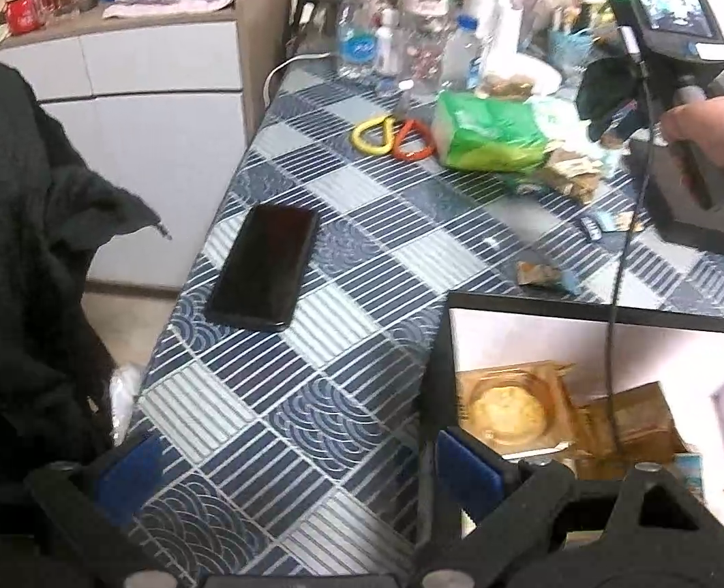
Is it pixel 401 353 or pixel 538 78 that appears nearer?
pixel 401 353

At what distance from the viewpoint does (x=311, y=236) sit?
506 millimetres

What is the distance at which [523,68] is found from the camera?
33.47 inches

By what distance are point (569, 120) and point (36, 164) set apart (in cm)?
65.9

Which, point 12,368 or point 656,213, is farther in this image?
point 656,213

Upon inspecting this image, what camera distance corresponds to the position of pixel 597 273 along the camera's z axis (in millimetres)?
516

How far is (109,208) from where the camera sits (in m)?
0.497

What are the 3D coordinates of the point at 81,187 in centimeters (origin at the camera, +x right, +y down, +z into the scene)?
(-28.6, -11.4, 46.2)

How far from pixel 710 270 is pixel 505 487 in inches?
24.32

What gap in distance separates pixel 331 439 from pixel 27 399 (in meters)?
0.261

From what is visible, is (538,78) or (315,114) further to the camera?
(538,78)

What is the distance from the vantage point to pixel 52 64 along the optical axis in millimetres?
793

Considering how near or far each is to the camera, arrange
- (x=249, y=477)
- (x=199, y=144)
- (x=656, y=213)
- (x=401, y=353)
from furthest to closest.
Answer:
(x=199, y=144), (x=656, y=213), (x=401, y=353), (x=249, y=477)

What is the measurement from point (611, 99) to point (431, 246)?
0.242m

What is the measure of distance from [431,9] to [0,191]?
2.003 ft

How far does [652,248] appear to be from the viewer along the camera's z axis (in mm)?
558

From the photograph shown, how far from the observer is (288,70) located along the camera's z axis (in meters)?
0.808

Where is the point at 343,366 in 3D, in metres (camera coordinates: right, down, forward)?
(-0.015, 0.059, 0.416)

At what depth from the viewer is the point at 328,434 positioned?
37.3 cm

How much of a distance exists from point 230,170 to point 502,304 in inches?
31.07

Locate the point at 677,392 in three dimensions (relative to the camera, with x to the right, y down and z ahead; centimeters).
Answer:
(29.2, 8.5, 39.6)

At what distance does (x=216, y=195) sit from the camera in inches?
40.76

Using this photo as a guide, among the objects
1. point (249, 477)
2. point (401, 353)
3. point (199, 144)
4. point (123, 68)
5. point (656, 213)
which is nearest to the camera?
point (249, 477)
